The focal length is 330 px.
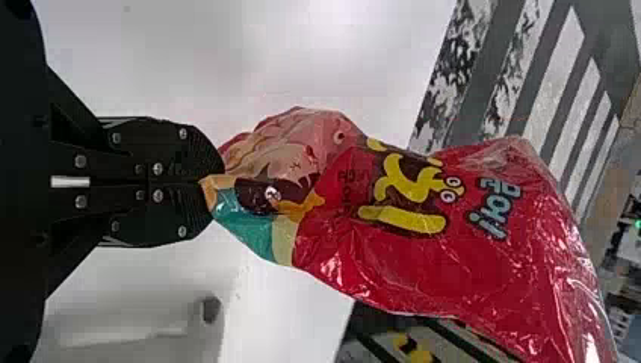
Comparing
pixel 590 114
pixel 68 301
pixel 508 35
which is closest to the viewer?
pixel 68 301

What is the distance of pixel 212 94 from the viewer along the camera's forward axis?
0.998ft

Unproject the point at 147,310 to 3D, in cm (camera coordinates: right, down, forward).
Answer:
(-17.4, 12.8, 31.8)

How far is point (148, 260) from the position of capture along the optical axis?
30.6 cm

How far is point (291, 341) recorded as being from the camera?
0.460 m

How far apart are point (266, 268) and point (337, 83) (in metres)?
0.237

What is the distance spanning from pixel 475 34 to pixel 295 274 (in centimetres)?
191.8

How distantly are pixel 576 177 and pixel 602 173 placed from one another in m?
1.407

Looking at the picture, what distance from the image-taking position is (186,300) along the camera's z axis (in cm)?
34.2

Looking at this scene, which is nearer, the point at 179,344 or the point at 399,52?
the point at 179,344

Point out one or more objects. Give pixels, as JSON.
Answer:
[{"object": "red snack bag", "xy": [422, 220]}]

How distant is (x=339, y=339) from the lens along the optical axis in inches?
20.93

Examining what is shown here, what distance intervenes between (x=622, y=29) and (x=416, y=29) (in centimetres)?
456.9

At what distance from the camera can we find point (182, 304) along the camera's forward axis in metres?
0.340

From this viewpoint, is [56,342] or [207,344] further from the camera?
[207,344]

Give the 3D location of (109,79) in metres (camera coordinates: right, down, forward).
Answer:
(-0.168, -0.078, 0.253)

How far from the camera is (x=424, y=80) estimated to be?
0.489 m

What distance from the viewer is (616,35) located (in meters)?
3.453
